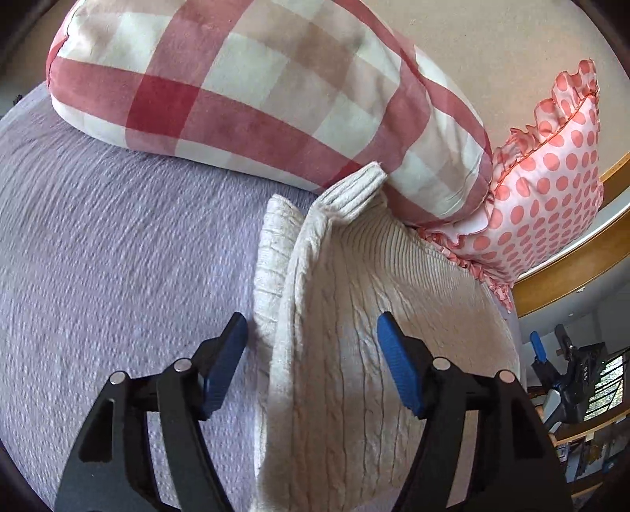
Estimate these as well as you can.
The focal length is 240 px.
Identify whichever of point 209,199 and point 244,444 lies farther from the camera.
point 209,199
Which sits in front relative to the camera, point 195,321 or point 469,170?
point 195,321
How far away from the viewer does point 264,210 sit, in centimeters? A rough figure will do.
16cm
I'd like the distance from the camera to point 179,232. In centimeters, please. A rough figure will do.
12cm
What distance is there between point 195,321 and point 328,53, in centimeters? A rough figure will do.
16cm
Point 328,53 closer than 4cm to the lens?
no
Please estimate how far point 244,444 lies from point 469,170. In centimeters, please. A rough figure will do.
26cm
